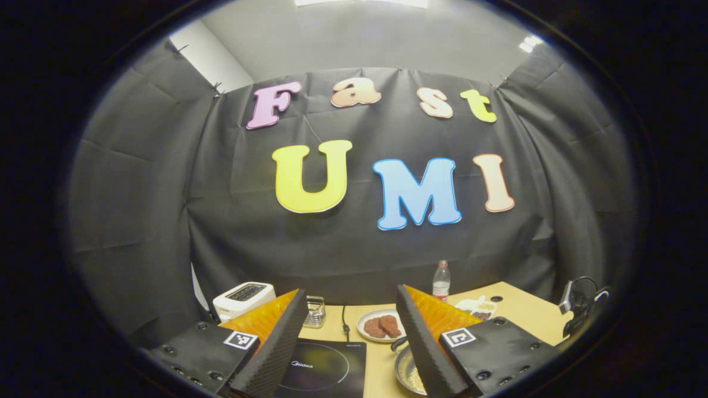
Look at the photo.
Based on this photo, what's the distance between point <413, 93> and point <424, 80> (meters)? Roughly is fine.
0.19 m
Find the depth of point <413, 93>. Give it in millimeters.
861 mm
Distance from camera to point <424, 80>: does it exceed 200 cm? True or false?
False
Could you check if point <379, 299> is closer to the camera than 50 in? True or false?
True
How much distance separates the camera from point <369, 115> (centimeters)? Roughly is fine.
84 cm
